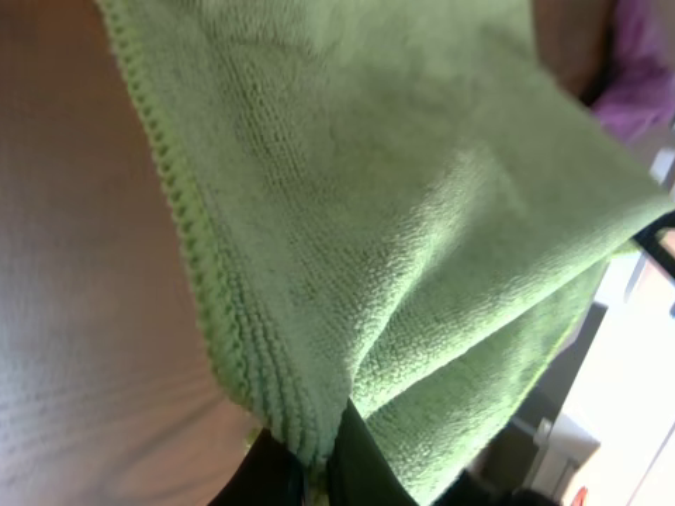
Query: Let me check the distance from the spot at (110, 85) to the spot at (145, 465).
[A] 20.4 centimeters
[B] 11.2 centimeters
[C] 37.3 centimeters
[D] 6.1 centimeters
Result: A
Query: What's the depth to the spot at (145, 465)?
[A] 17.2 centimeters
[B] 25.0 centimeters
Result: B
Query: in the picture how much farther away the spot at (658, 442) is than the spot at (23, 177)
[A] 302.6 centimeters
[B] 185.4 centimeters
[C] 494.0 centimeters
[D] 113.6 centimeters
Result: A
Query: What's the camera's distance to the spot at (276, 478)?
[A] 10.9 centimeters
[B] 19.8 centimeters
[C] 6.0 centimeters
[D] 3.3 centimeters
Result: C
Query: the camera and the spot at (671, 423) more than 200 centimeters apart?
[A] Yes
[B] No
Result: A
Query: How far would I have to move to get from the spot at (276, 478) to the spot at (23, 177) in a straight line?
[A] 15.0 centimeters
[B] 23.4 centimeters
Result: A
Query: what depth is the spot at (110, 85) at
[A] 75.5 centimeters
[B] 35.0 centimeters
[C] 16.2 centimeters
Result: C
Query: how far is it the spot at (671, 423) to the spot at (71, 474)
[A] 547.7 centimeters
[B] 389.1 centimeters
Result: B
